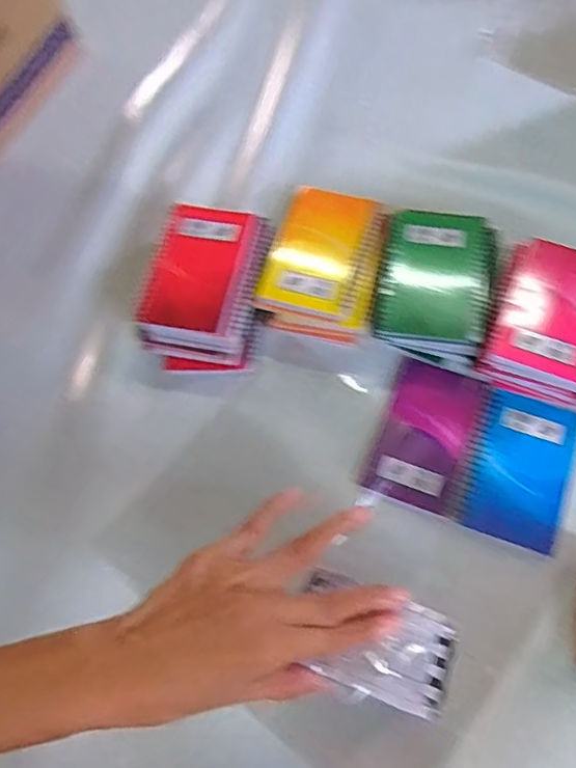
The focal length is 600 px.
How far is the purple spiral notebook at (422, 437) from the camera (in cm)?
53.3
